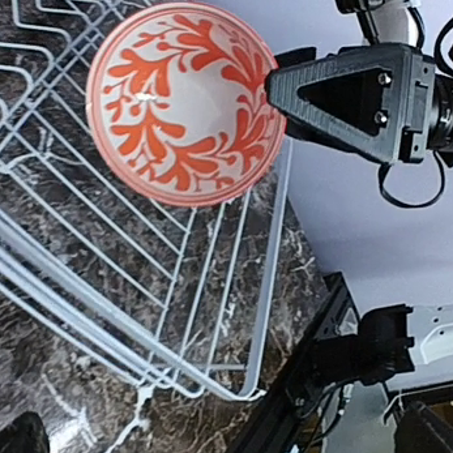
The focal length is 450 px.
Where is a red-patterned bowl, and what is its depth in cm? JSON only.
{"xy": [186, 125], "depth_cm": 27.7}
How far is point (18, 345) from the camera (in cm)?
28.2
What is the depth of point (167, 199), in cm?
25.9
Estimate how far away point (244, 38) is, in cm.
23.8
